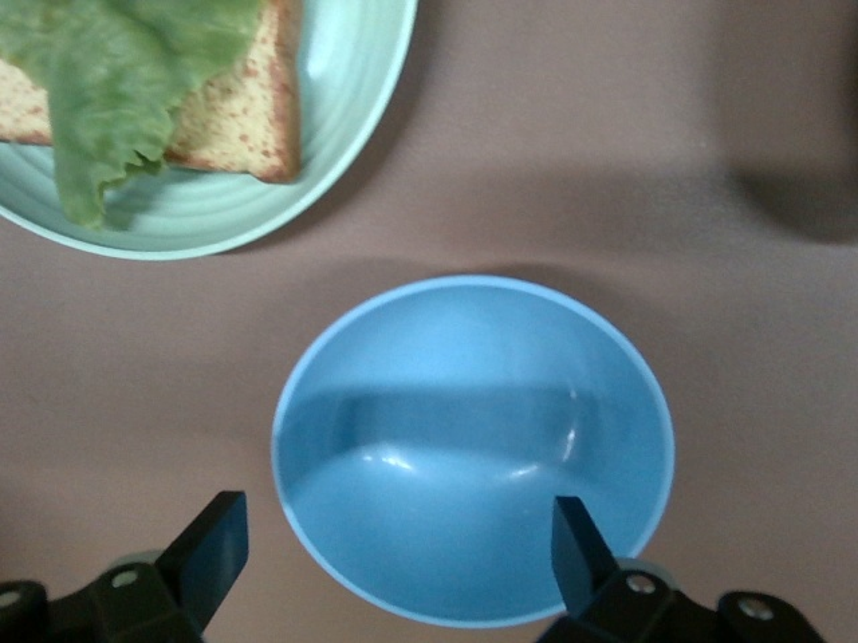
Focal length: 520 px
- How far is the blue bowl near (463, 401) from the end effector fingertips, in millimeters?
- 70 mm
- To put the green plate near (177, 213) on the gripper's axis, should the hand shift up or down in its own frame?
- up
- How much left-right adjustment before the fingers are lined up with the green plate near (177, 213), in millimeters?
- 90 mm left
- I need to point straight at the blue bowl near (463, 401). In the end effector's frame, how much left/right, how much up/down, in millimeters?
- 23 mm right and 25 mm up
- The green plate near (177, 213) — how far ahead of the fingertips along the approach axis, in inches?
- 1.8 in
